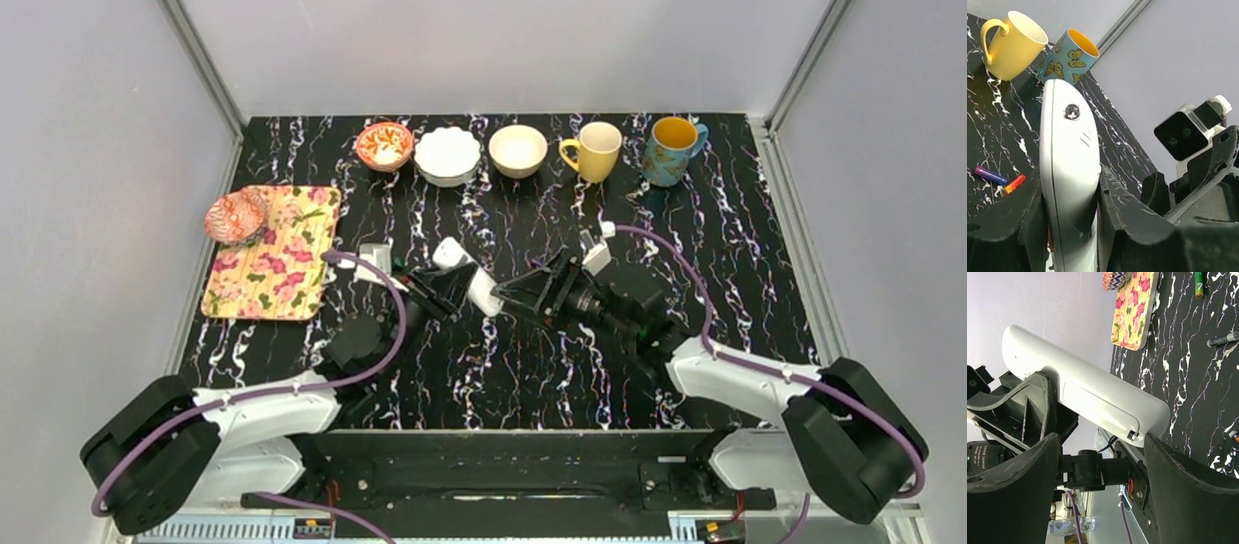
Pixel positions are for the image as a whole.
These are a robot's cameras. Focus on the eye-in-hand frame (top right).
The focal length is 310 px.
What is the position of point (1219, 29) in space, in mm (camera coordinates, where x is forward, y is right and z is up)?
(750, 276, 253)

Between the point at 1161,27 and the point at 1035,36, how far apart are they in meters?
0.422

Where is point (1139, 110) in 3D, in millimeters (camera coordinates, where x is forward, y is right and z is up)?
(864, 99, 70)

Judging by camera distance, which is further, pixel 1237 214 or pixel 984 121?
pixel 984 121

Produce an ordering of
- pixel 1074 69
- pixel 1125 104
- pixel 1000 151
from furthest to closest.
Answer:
pixel 1125 104 → pixel 1074 69 → pixel 1000 151

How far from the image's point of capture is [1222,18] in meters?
0.749

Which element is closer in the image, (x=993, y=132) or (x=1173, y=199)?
(x=1173, y=199)

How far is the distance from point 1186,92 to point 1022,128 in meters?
0.461

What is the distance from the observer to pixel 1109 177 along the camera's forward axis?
124 mm

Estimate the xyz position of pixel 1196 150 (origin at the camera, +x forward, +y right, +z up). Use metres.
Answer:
(0.294, 0.086, -0.014)

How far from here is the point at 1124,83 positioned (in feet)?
2.932

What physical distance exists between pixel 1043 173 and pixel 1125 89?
809 millimetres

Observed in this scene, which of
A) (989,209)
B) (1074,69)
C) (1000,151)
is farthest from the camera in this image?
(1074,69)

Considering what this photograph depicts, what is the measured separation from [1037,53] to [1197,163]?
364 millimetres

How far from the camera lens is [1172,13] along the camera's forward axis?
0.818m

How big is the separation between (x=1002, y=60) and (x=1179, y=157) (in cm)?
35.3

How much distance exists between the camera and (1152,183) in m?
0.282

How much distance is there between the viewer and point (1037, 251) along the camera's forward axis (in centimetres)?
9.5

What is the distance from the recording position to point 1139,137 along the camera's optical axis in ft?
2.716

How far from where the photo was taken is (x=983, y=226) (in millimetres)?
73

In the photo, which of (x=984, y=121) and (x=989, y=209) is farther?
(x=984, y=121)

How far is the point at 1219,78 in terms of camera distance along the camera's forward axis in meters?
0.749

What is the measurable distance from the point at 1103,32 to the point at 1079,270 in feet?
2.808
